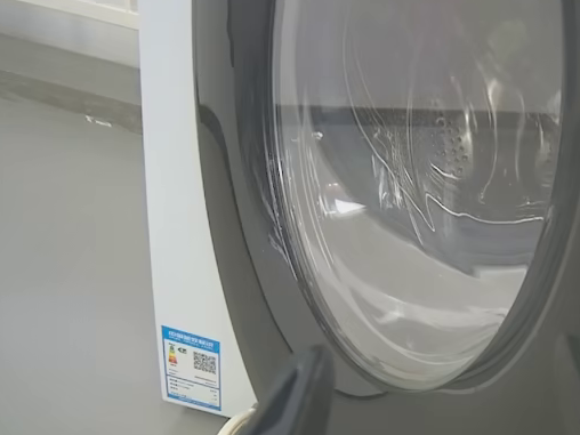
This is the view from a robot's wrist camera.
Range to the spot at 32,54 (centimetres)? Approximately 162.9 centimetres.
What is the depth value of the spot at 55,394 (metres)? Roughly 0.743 metres from the viewpoint.
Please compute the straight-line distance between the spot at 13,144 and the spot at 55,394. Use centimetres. Straight line: 75.8 centimetres.
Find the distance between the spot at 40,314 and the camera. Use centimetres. 87.4 centimetres, roughly.
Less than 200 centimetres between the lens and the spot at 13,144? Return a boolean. True
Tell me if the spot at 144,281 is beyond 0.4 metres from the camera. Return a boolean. True
